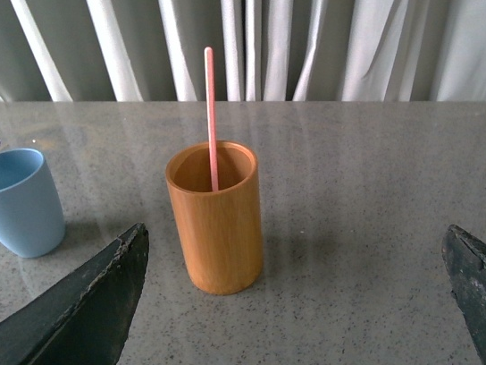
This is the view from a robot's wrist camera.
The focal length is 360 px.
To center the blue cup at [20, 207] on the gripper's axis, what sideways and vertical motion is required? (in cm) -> 24.9 centimetres to the left / 14.9 centimetres down
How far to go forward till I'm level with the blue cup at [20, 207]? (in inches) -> 7.7 inches
